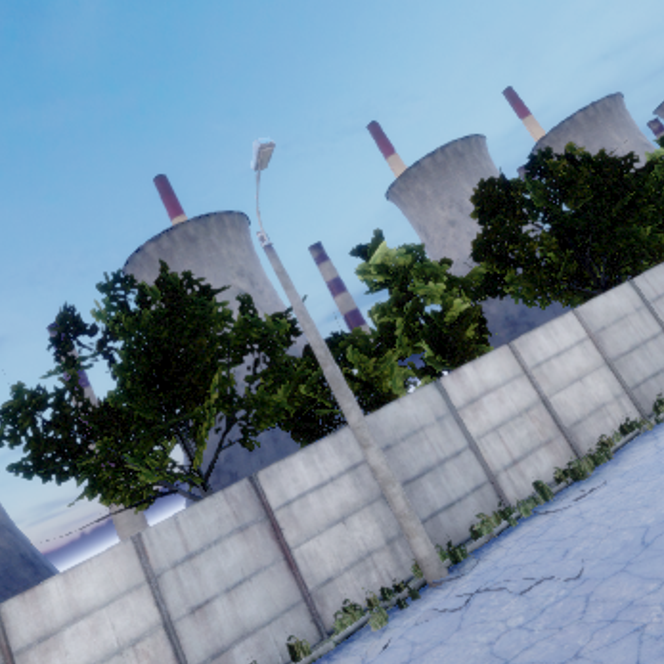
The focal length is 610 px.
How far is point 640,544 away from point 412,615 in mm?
4535

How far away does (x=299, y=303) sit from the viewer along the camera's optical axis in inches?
597

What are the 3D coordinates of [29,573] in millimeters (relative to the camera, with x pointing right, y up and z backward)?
(-38648, -30052, -78430)

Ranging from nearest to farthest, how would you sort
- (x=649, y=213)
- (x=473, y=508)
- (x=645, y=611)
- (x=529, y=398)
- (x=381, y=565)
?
(x=645, y=611) < (x=381, y=565) < (x=473, y=508) < (x=529, y=398) < (x=649, y=213)

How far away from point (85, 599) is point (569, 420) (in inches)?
530

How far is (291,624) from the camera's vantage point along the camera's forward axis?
1421 cm

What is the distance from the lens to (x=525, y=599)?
11.3 m

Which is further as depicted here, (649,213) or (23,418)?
(649,213)

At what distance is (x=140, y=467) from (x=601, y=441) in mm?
12429

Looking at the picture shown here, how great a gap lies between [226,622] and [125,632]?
2.10 meters

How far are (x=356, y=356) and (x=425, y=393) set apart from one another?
397 cm

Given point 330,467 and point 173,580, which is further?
point 330,467

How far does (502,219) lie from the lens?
27.6m

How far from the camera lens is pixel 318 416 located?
22599 millimetres

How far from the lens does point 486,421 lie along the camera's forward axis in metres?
17.7

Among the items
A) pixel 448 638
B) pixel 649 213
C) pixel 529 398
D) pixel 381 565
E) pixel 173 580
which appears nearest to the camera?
pixel 448 638

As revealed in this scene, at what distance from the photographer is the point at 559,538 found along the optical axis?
1339cm

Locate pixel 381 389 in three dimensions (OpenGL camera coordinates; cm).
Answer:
(154, -180, -2140)

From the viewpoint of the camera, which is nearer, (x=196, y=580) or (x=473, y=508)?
(x=196, y=580)

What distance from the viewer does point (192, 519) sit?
14.1m

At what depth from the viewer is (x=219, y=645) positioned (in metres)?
13.5

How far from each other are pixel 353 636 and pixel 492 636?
162 inches

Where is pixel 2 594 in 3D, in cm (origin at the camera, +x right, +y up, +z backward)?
(-3922, -3052, -7317)
